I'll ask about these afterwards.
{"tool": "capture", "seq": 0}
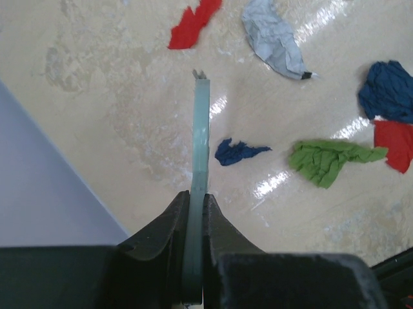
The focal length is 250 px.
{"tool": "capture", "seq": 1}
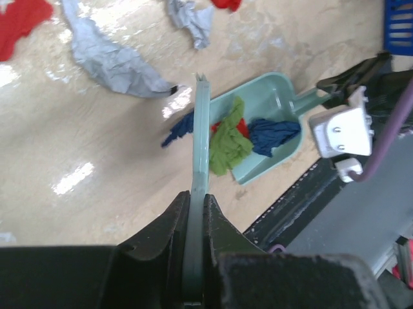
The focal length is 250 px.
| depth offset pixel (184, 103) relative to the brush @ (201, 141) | 15.6 cm. |
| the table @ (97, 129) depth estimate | 27.8 cm. |
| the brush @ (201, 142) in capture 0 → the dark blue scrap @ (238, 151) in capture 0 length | 18.1 cm. |
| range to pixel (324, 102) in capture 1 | 37.3 cm. |
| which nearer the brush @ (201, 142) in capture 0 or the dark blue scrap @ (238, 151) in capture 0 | The brush. |
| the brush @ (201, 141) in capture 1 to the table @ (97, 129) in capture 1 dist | 16.7 cm. |
